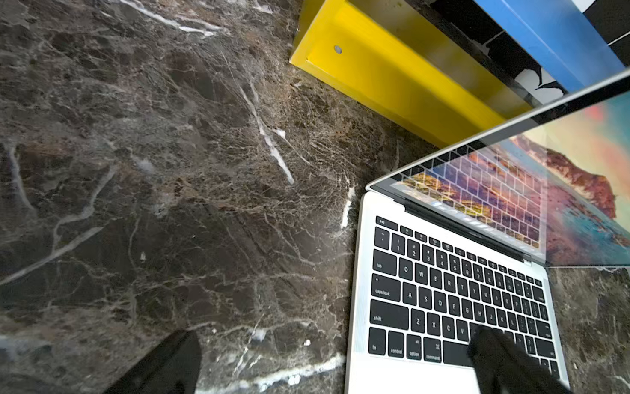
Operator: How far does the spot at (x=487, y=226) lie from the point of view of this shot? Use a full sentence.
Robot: The z-distance from the camera to the spot at (x=487, y=226) is 11.3 inches.
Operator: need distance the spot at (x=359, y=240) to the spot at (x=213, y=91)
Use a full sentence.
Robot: The 3D distance between the spot at (x=359, y=240) and the spot at (x=213, y=91) comes to 6.2 inches.
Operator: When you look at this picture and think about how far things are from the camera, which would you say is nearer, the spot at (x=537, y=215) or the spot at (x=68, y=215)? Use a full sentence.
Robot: Of the spot at (x=537, y=215) and the spot at (x=68, y=215), the camera is closer to the spot at (x=68, y=215).
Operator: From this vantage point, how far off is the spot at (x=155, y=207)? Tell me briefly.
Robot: The spot at (x=155, y=207) sits 7.1 inches from the camera.
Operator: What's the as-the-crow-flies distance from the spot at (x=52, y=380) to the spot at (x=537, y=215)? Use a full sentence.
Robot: The estimated distance from the spot at (x=537, y=215) to the spot at (x=52, y=380) is 13.3 inches.
